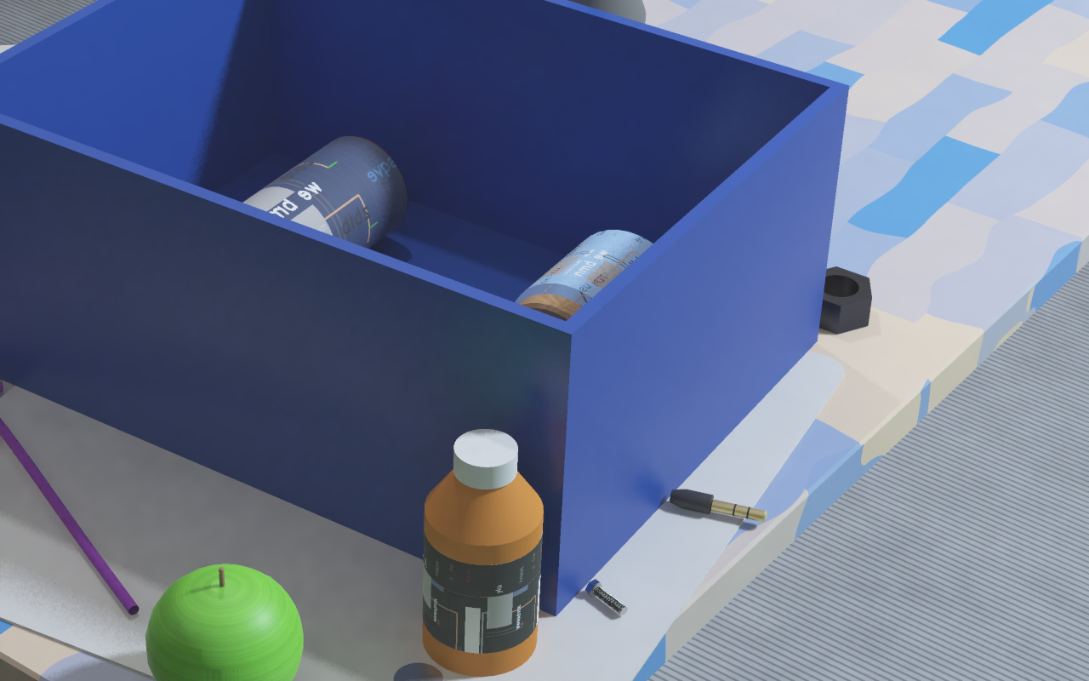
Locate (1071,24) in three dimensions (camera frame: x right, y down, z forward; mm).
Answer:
(394, -236, 1784)

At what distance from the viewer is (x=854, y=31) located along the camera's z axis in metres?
1.758

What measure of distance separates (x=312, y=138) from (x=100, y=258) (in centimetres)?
31.4

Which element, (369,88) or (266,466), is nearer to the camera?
(266,466)

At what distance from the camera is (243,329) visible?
121.9 cm

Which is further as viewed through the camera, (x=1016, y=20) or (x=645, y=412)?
(x=1016, y=20)

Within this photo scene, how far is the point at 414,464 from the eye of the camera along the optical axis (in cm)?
119.8

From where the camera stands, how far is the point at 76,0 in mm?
3726

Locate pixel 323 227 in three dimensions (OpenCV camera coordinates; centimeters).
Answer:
(-12.9, -6.6, 139.2)

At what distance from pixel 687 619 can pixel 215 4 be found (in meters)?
0.502

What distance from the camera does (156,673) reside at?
110.2 cm

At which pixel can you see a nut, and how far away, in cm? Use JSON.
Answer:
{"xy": [845, 301], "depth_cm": 141.4}

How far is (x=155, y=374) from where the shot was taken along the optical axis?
1.273 m

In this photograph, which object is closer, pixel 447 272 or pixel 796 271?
pixel 796 271

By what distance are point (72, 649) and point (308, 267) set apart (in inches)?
8.61

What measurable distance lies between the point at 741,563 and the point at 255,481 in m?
0.261

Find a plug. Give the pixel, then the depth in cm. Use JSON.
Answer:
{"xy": [711, 504], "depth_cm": 126.5}

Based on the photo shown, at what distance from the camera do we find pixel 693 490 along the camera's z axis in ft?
4.167

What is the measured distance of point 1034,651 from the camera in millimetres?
2536
